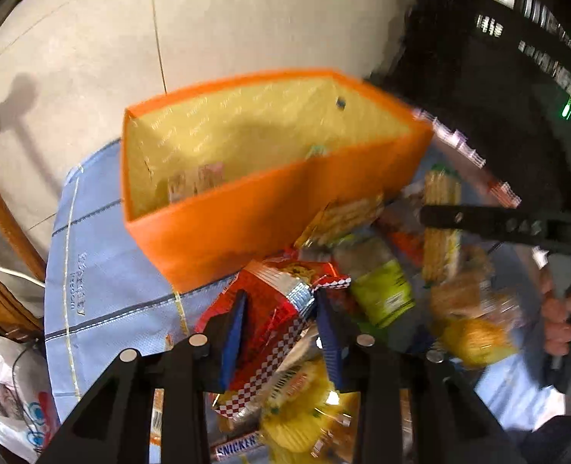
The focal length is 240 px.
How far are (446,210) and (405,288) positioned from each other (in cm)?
10.3

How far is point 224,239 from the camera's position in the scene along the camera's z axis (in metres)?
0.177

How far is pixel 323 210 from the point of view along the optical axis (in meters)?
0.218

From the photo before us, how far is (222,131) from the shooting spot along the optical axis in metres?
0.327

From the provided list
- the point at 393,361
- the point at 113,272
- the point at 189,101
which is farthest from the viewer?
the point at 189,101

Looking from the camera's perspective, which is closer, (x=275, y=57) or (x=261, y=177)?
(x=261, y=177)

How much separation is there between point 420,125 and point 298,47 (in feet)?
0.890

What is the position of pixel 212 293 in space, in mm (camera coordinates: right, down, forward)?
(-67, 57, 207)

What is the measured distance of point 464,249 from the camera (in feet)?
0.761

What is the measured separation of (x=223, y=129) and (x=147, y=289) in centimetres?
24.8

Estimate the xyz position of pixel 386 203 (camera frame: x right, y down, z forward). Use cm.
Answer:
(13.0, -3.7, 28.4)

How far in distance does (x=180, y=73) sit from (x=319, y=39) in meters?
0.262

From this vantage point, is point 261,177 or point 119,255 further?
point 119,255

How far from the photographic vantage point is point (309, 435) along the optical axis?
0.102m

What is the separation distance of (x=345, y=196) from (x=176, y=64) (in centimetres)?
34.1

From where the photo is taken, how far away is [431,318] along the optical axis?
0.643ft

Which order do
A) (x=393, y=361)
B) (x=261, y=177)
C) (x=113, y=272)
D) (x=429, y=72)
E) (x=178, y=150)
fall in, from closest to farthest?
1. (x=393, y=361)
2. (x=261, y=177)
3. (x=113, y=272)
4. (x=178, y=150)
5. (x=429, y=72)

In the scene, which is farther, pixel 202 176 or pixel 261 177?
pixel 202 176

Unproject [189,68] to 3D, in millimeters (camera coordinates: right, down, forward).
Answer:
(-157, -273, 300)

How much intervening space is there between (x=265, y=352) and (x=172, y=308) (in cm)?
13.4

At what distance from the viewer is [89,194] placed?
0.275 m

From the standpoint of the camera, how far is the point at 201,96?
0.873ft

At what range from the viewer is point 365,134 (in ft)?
1.104
